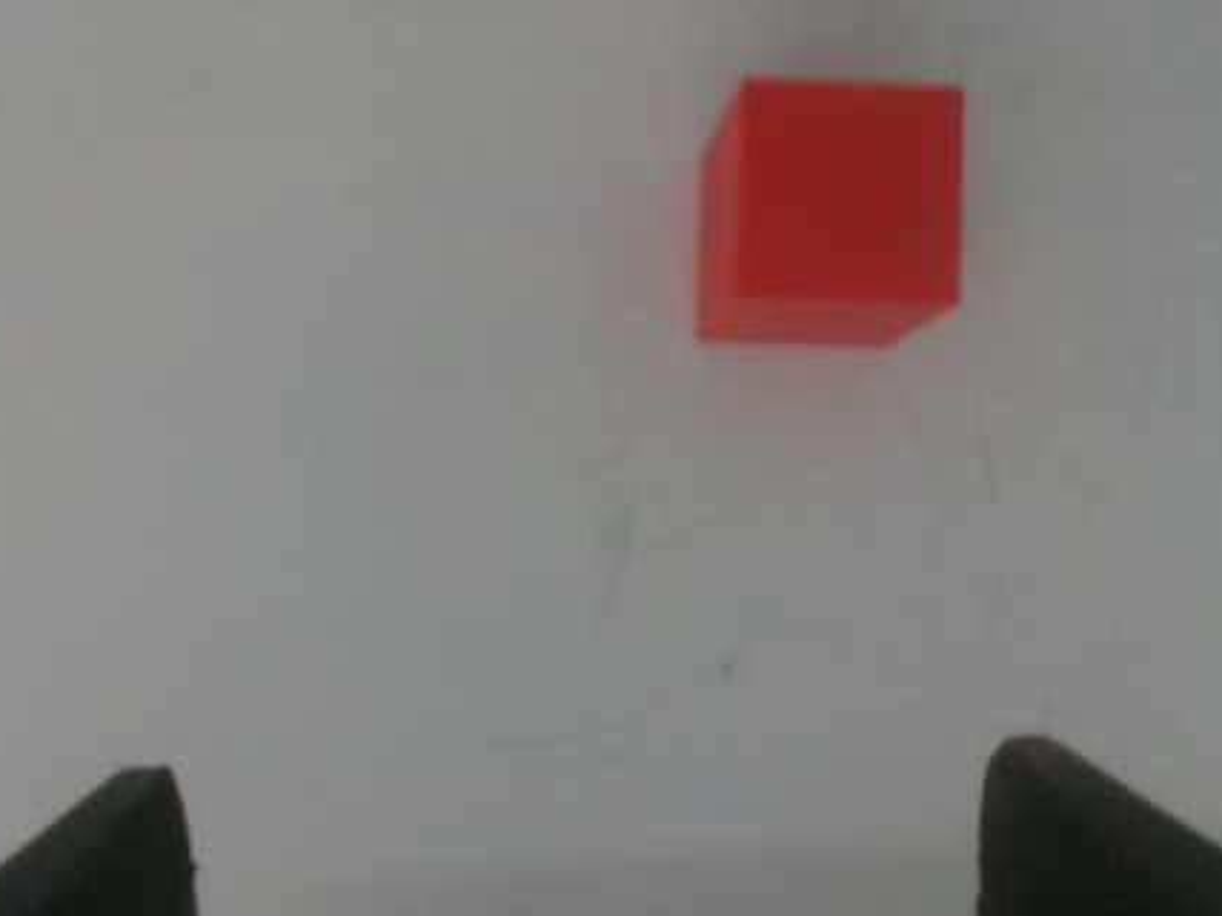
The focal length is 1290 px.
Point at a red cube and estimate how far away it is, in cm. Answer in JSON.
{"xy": [831, 167], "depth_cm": 27.4}
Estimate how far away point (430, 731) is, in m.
0.318
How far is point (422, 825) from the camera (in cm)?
31.7
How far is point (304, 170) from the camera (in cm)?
32.0
